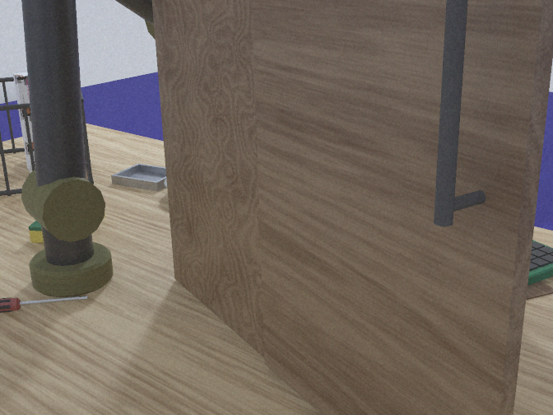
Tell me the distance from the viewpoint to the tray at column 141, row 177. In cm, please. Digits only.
132.7
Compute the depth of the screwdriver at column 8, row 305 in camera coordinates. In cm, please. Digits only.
85.3
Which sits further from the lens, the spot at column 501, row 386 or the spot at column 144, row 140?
spot at column 144, row 140
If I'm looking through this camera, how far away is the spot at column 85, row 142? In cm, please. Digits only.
126.6
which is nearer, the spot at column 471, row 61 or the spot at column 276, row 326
spot at column 471, row 61
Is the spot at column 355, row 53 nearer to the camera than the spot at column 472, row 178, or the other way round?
spot at column 472, row 178
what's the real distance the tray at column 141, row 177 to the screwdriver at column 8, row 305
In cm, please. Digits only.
50.9
